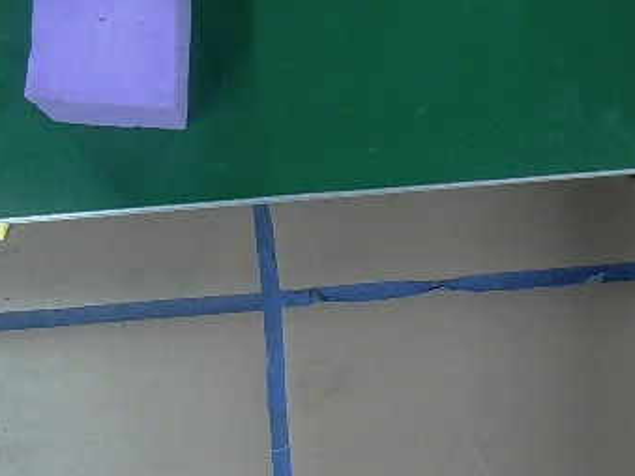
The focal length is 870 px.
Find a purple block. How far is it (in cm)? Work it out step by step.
Pixel: (109, 40)
Opposite edges: (31, 34), (190, 41)
Apparent size = sqrt((190 - 31)**2 + (41 - 34)**2) = 159 px
True size ~ 6.7 cm
Depth = focal length * true size / apparent size = 870 * 6.7 / 159 = 36.7 cm
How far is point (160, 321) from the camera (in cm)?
48.7
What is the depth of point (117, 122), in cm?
38.9
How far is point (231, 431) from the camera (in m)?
0.49
